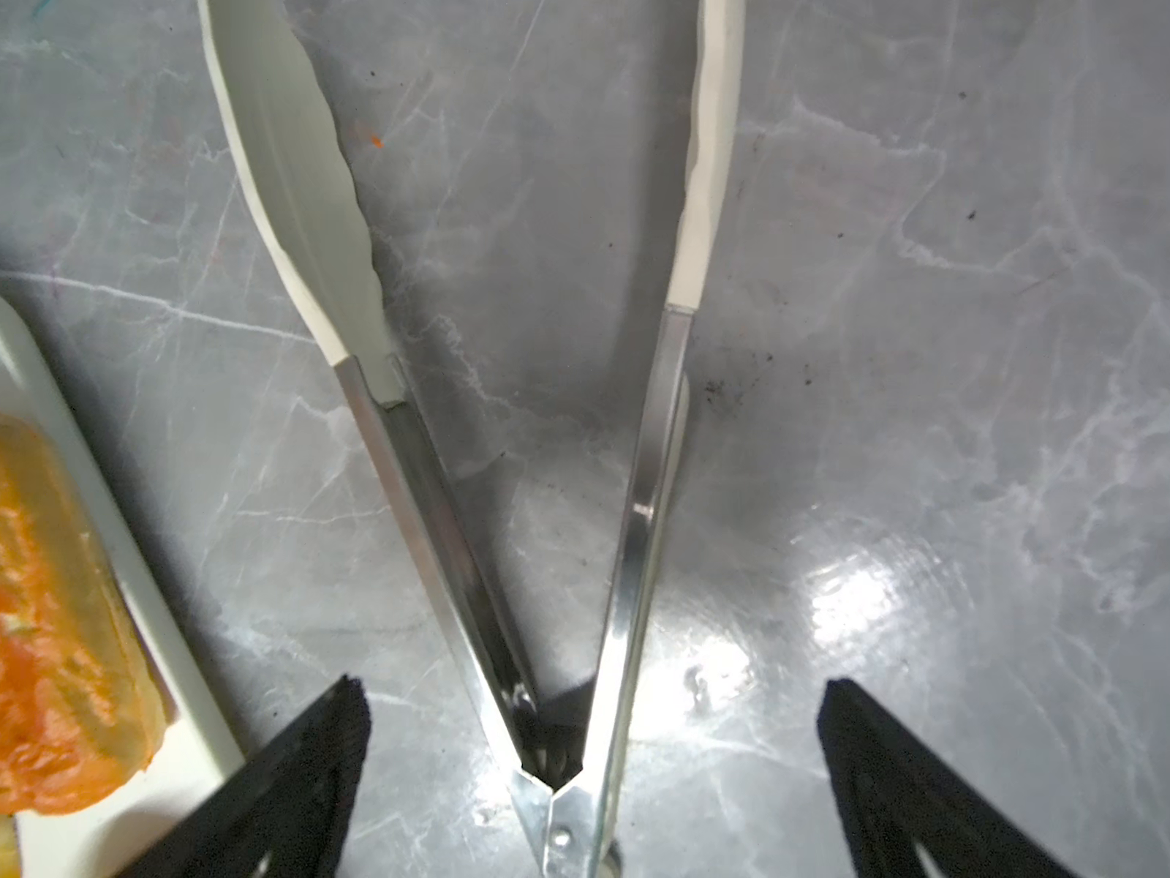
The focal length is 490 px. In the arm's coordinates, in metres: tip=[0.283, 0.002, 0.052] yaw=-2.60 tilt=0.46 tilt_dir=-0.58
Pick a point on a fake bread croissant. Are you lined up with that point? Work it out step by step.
Fake bread croissant: at (9, 705)
Spot straight below the gripper: (617, 610)
Error right in the image ≈ -0.157 m
Error up in the image ≈ -0.021 m
Image right, in the arm's axes = (cos(yaw), sin(yaw)) = (cos(-2.60), sin(-2.60)) = (-0.857, -0.516)
Image up, in the arm's axes = (-sin(yaw), cos(yaw)) = (0.516, -0.857)
Move = error right · image right + error up · image up = -0.157 · (-0.857, -0.516) + (-0.021) · (0.516, -0.857) = (0.124, 0.099) m
New position = tip + move = (0.283, 0.002) + (0.124, 0.099) = (0.407, 0.101) m
Distance to move = √(0.124² + 0.099²) = 0.159 m
Lined up (within 0.02 m)? 0.159 ≥ 0.02, so no
